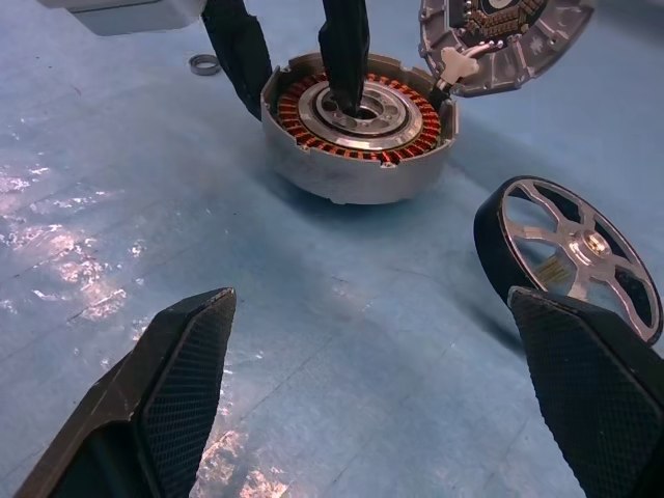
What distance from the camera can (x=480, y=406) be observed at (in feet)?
0.510

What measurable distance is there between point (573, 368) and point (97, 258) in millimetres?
176

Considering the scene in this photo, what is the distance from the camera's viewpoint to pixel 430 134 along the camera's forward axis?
0.667ft

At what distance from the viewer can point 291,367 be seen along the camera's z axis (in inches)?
6.14

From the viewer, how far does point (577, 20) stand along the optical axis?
6.48 inches

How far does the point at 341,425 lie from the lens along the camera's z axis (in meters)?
0.145

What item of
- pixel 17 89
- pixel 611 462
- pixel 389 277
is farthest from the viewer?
pixel 17 89

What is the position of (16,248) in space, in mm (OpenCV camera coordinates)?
(-133, -1, 172)

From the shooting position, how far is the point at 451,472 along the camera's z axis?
140 mm

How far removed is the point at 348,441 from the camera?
14.2 cm

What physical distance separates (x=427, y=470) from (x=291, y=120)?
0.160 m

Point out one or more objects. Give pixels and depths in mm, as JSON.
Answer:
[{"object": "copper-wound silver motor housing", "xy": [357, 130], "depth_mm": 196}, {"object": "spoked rotor", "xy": [577, 254], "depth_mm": 165}]

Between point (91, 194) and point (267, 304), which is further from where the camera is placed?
point (91, 194)

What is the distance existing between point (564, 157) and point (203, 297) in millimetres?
267

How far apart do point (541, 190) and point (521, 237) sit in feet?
0.163

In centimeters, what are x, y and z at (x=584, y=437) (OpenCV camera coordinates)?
(4.7, 3.4, 7.3)

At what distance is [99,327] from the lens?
0.156 m

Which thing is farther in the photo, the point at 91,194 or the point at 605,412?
the point at 91,194
